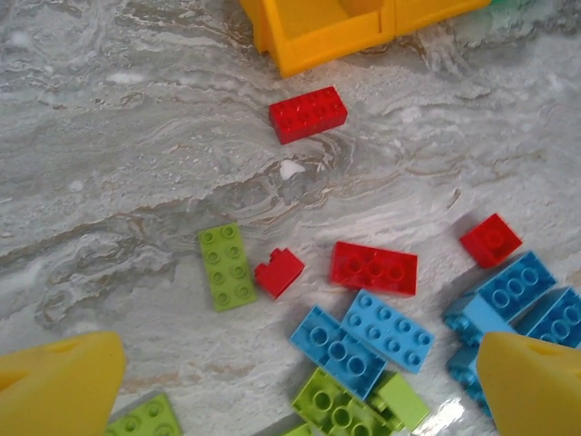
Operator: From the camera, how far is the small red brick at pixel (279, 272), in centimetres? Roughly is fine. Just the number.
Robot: 25
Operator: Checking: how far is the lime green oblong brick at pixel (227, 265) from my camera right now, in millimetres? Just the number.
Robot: 271
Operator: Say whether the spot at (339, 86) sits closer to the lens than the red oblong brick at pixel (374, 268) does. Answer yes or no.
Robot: No
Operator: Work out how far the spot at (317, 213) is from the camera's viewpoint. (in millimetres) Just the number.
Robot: 302
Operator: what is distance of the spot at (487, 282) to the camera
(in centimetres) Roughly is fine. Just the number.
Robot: 27
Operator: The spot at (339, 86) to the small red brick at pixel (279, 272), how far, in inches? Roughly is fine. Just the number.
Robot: 8
